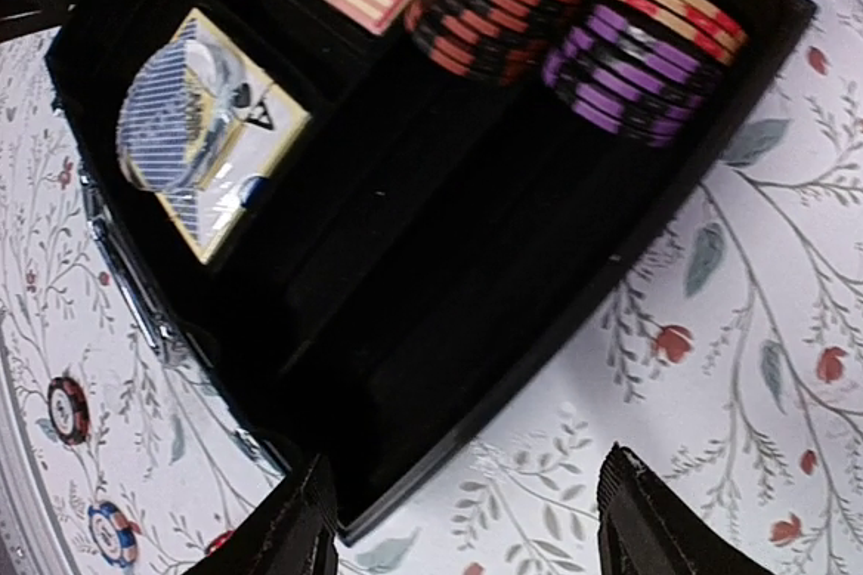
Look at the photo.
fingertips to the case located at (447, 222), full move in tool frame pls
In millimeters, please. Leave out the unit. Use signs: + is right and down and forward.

(-5, -25, 68)

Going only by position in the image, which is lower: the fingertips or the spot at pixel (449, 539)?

the spot at pixel (449, 539)

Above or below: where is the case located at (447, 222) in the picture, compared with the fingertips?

above

